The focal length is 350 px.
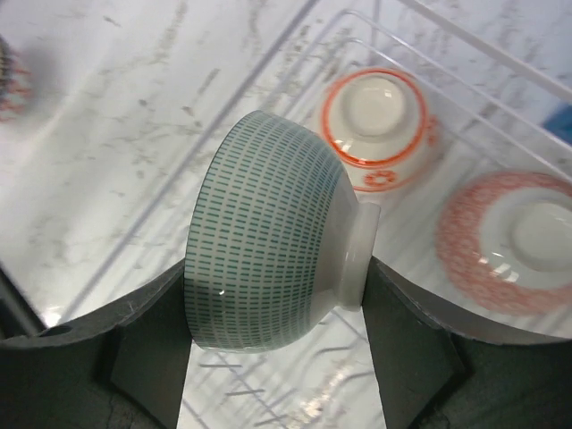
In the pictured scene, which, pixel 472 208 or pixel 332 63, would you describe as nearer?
pixel 472 208

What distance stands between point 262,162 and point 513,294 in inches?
8.48

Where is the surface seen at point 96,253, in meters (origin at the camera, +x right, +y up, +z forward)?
(-0.221, -0.045, 0.409)

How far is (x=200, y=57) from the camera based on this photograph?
39.5 cm

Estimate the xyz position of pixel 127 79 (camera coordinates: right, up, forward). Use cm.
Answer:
(-18.9, 16.3, 41.7)

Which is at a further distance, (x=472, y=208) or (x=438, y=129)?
(x=438, y=129)

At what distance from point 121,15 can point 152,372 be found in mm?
473

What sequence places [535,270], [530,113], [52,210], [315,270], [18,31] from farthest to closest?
[18,31], [52,210], [530,113], [535,270], [315,270]

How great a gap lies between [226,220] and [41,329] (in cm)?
43.3

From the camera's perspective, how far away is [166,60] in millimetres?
406

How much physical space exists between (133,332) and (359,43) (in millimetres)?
353

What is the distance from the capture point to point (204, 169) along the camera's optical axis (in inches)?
15.04

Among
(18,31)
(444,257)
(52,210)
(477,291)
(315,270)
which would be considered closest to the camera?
(315,270)

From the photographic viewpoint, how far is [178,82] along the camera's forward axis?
399 millimetres

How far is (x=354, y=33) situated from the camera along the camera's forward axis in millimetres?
352

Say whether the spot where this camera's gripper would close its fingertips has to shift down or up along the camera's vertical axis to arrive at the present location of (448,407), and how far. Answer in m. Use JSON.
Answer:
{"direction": "down", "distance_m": 0.019}

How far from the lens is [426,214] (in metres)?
0.321

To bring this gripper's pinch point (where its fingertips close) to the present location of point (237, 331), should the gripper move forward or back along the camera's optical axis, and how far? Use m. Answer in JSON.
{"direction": "back", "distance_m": 0.028}

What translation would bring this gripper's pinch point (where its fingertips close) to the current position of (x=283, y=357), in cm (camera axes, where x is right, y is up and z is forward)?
(0.1, -12.0, 19.4)

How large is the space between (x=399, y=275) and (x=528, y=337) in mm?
52

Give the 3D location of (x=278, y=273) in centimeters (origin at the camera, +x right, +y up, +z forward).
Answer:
(-0.2, -2.0, 11.7)

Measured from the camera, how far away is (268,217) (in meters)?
0.117

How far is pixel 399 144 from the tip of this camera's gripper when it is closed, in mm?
163

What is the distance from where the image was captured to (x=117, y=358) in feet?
0.243

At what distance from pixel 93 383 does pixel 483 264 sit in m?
0.251

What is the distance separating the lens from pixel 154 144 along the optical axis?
1.315 feet

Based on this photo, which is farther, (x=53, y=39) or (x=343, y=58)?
(x=53, y=39)
